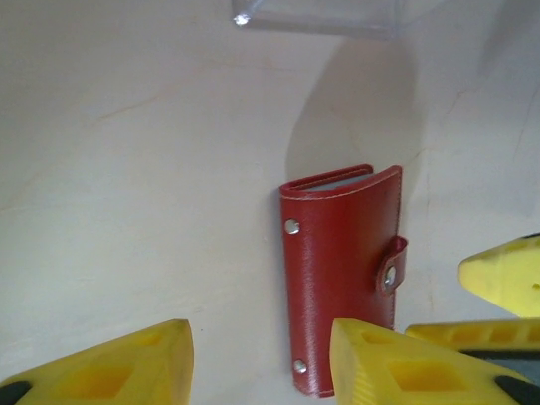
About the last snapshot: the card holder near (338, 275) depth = 7.2 inches
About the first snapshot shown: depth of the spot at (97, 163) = 5.3 inches
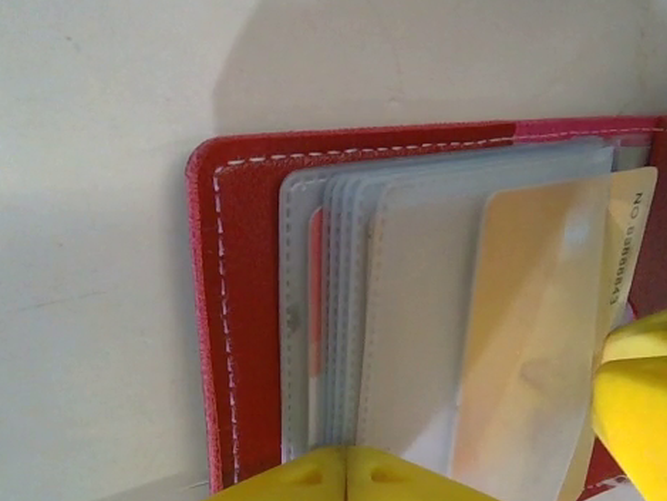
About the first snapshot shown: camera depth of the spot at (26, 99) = 4.7 inches
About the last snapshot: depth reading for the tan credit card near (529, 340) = 4.2 inches
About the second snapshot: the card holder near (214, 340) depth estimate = 3.0 inches
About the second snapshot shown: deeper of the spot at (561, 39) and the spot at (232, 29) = The spot at (561, 39)
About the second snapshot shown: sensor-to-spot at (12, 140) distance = 2.5 inches
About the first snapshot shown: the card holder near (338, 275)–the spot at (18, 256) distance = 5.1 inches
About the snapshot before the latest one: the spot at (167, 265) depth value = 6.2 inches
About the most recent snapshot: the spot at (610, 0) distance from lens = 4.1 inches
